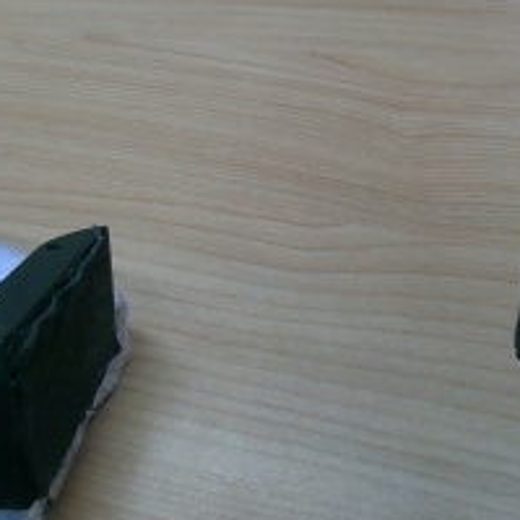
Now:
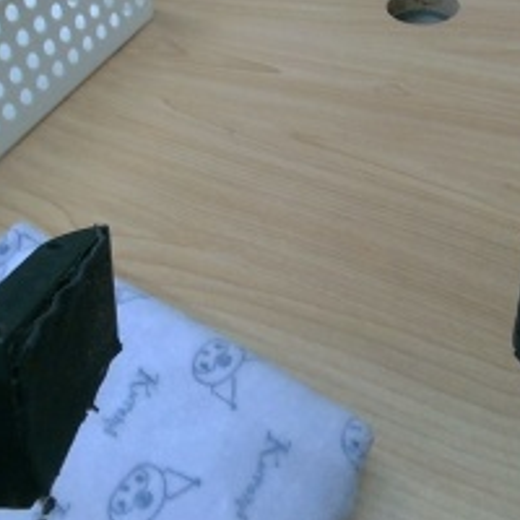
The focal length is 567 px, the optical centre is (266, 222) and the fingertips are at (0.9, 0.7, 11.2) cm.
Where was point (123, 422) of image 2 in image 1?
out of view
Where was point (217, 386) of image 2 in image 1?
out of view
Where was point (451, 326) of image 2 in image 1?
[246, 193]
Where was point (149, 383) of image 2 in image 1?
out of view
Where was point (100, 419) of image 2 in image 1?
out of view
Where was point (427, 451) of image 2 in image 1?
[213, 323]
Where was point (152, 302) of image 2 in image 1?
out of view
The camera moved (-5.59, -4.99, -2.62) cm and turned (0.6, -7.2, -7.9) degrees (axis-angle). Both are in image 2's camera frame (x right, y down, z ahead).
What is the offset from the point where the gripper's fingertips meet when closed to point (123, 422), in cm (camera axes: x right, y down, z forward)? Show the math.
In image 1: out of view, so can't triangulate
Depth ≈ 19.6 cm
Right of the camera = (x - centre x) * depth / focal length = (123 - 266) * 19.6 / 567 = -4.9 cm
Down from the camera = (y - centre y) * depth / focal length = (422 - 222) * 19.6 / 567 = 6.9 cm
From the fingertips = (right, down, depth) - fingertips = (-4.9, 6.9, 19.6) - (0.9, 0.7, 11.2) = (-5.8, 6.2, 8.4) cm
Between the fingers? no
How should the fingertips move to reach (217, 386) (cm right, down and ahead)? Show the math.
In image 1: out of view, so can't triangulate
Depth ≈ 19.7 cm
Right of the camera = (x - centre x) * depth / focal length = (217 - 266) * 19.7 / 567 = -1.7 cm
Down from the camera = (y - centre y) * depth / focal length = (386 - 222) * 19.7 / 567 = 5.7 cm
From the fingertips = (right, down, depth) - fingertips = (-1.7, 5.7, 19.7) - (0.9, 0.7, 11.2) = (-2.6, 5.0, 8.5) cm
Between the fingers? no
